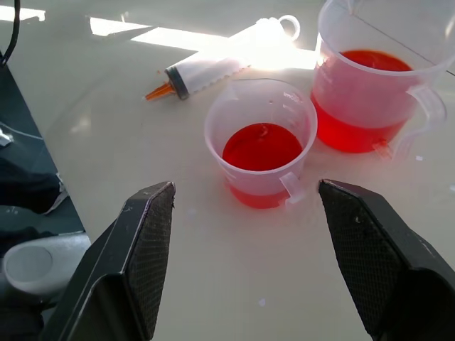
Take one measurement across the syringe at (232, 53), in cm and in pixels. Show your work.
Real span ≈ 21.0 cm
Edge pixels: (146, 99), (296, 20)
Apparent span = √((296 - 146)² + (99 - 20)²) = 170 px
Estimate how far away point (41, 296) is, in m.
0.403
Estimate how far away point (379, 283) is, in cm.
6.4
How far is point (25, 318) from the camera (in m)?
0.381
